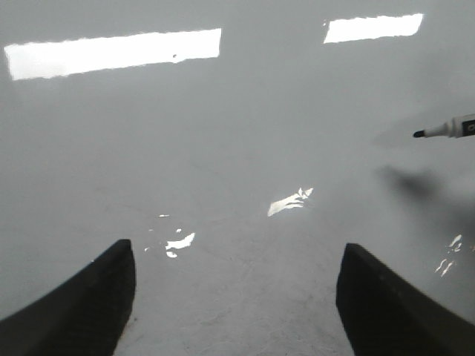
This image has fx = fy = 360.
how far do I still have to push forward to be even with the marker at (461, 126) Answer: The forward offset of the marker at (461, 126) from the gripper's fingertips along the gripper's axis is 15.0 cm.
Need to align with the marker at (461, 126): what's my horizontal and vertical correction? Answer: The planar move that aligns the end effector with the marker at (461, 126) is 15.8 cm to the right and 0.5 cm up.
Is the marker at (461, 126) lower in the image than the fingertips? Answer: No.
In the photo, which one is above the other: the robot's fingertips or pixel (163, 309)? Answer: The robot's fingertips appear above pixel (163, 309) in the photo.
